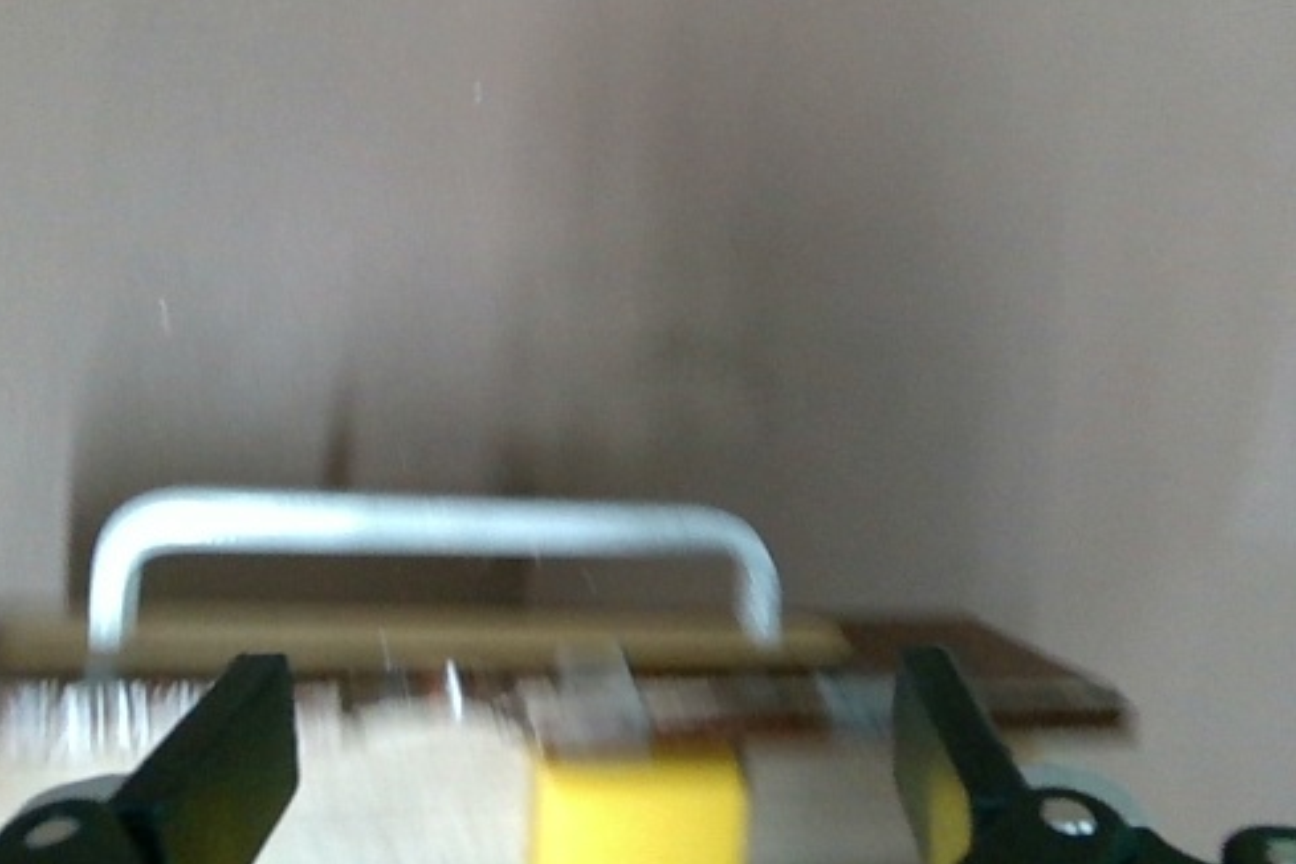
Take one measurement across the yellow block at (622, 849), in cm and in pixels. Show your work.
Real span ~ 5.4 cm
Edge pixels: (528, 849), (746, 849)
Span in the image = 746 - 528 = 218 px
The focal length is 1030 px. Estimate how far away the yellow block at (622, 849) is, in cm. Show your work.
Distance = focal length * real span / span in the image = 1030 * 5.4 / 218 = 25.5 cm
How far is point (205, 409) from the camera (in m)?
0.386
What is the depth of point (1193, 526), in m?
0.460
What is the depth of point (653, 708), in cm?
23.5
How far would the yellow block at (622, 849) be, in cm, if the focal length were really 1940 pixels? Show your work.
Distance = focal length * real span / span in the image = 1940 * 5.4 / 218 = 48.1 cm
